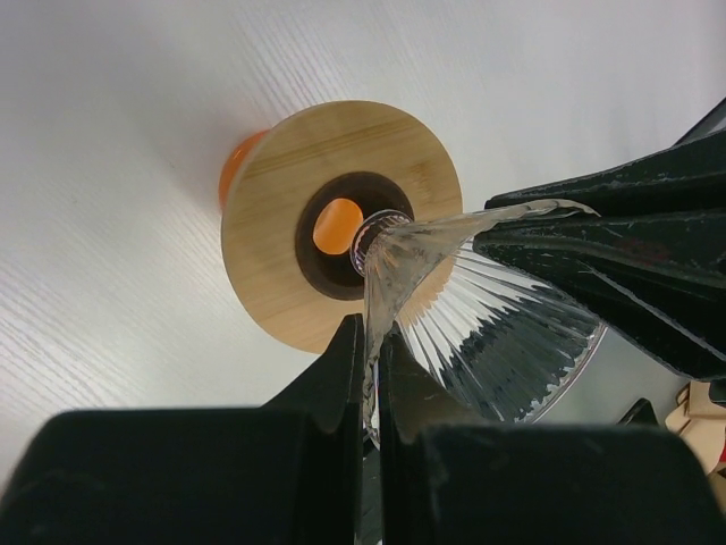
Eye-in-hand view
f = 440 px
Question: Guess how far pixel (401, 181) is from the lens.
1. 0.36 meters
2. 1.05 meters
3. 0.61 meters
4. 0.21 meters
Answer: 4

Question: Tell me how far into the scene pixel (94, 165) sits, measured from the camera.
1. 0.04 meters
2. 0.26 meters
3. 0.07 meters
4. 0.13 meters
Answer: 2

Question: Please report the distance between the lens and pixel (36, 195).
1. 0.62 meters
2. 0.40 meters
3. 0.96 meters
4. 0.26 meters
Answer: 4

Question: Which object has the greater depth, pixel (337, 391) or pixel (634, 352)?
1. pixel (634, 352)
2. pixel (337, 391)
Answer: 1

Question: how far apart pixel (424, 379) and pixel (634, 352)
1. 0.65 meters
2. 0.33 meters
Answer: 1

